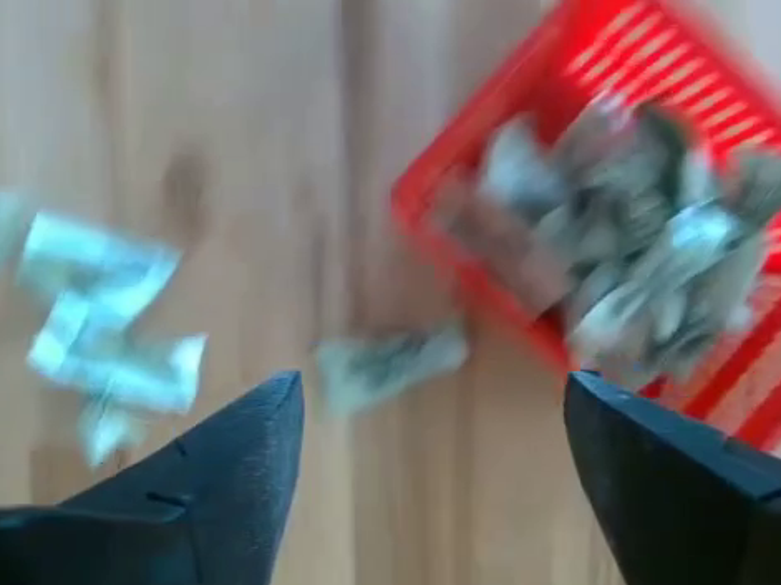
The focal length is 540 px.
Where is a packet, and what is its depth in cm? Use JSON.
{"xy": [106, 267], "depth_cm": 21.3}
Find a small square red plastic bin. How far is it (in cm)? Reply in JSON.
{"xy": [640, 48], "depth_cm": 18.9}
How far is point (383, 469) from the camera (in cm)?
22.8
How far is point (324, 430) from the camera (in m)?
0.225
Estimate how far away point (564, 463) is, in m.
0.233
